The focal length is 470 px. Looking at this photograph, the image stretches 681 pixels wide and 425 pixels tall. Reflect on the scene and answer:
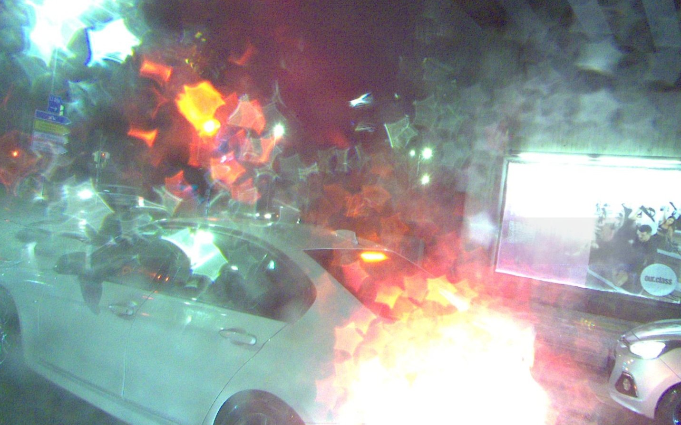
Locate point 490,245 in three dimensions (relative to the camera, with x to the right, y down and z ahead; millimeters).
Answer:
(3526, 740, 10857)

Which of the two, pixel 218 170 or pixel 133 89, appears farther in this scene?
pixel 133 89

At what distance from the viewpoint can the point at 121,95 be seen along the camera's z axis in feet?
188

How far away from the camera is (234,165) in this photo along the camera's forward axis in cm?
1286

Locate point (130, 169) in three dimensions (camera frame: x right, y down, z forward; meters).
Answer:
(-22.27, -4.38, 51.28)

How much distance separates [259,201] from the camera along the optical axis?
6685 cm

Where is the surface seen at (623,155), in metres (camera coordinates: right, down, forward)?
(5.56, -1.07, 8.99)

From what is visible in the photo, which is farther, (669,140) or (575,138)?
(575,138)

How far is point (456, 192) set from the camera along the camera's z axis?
16.9 m

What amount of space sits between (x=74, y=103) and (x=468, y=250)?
23655 mm

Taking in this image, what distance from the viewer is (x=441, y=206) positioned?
1620 cm

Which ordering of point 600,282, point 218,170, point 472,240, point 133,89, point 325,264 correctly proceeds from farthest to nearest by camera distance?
point 133,89
point 218,170
point 472,240
point 600,282
point 325,264

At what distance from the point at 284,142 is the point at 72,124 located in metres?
50.6

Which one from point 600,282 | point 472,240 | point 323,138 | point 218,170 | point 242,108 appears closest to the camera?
point 600,282

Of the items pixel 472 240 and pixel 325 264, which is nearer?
pixel 325 264

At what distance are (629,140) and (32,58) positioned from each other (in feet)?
87.9

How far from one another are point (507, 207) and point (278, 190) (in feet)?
210

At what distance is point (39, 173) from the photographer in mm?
47257

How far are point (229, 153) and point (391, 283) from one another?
1040 centimetres

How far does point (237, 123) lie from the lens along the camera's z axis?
63542 millimetres

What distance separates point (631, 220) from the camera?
9.27 metres

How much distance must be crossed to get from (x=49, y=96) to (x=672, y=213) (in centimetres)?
2767

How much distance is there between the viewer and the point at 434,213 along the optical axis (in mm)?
15868
